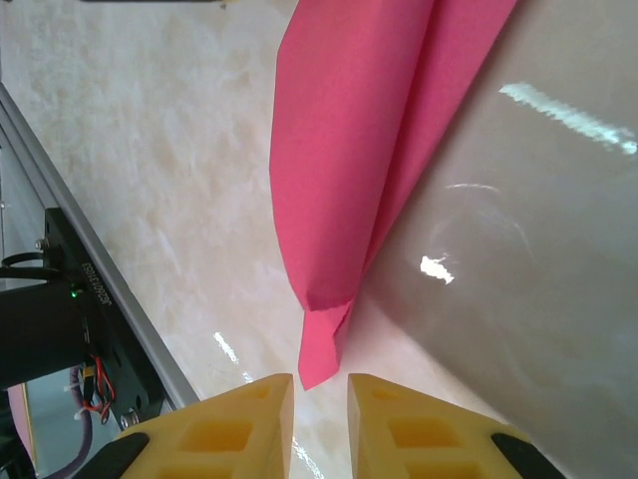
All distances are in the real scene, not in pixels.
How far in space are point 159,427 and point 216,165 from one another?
114 millimetres

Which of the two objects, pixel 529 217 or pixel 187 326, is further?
pixel 187 326

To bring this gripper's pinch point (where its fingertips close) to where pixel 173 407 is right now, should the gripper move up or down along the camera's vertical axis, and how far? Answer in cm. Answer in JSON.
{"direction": "down", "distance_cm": 6.0}

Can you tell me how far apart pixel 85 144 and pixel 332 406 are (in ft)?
0.77

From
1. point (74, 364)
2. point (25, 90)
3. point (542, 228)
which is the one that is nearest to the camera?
point (542, 228)

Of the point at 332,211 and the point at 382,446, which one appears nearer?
the point at 382,446

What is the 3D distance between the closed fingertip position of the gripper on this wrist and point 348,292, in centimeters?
2.6

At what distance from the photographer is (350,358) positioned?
0.12 metres

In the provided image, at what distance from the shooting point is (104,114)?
22.9cm

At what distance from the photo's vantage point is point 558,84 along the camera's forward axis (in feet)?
0.25

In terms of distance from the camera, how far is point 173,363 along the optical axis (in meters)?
0.22

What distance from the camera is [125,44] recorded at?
0.651 ft

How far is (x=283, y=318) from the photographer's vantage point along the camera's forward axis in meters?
0.14

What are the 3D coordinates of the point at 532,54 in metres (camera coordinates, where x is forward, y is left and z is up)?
(0.079, -0.044, 0.039)

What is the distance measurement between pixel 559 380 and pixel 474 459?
0.04 m

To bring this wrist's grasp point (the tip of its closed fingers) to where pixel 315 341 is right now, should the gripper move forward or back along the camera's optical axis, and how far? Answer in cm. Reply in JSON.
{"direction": "forward", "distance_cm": 2.1}

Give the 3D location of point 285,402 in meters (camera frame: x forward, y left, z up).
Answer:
(0.078, 0.007, -0.032)

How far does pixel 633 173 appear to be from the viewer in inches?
2.80

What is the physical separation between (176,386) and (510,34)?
21.6 centimetres

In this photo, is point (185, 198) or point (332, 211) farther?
point (185, 198)

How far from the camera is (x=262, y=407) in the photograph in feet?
0.24

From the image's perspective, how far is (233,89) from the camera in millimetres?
145

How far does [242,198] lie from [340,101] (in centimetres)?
7.2

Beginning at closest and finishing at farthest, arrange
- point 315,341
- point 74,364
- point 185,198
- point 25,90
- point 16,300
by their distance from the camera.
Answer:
point 315,341
point 185,198
point 16,300
point 74,364
point 25,90

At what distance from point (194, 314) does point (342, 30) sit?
0.15 meters

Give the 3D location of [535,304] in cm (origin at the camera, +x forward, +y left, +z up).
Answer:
(8.6, -4.8, -1.3)

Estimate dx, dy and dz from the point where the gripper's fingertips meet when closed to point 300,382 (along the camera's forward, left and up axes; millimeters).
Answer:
(50, 8, -16)
